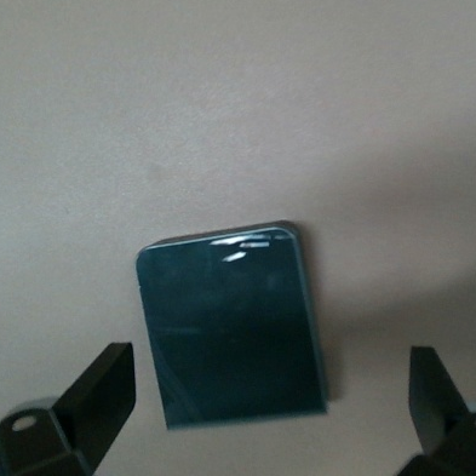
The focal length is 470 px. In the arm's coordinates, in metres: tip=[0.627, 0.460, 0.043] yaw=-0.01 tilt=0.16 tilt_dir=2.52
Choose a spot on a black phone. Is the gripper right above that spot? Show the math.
Black phone: pixel (234, 325)
Going straight down, the gripper lands at: (291, 326)
Offset right in the image ≈ -0.024 m
Offset up in the image ≈ 0.000 m
Image right, in the arm's axes = (cos(yaw), sin(yaw)) = (cos(-0.01), sin(-0.01)) = (1.000, -0.010)
Image up, in the arm's axes = (-sin(yaw), cos(yaw)) = (0.010, 1.000)
Move = offset right × image right + offset up × image up = -0.024 × (1.000, -0.010) + 0.000 × (0.010, 1.000) = (-0.024, 0.000) m
New position = tip + move = (0.627, 0.460) + (-0.024, 0.000) = (0.603, 0.460) m
Length of the move = √((-0.024)² + 0.000²) = 0.024 m
Lined up (within 0.02 m)? 0.024 ≥ 0.02, so no
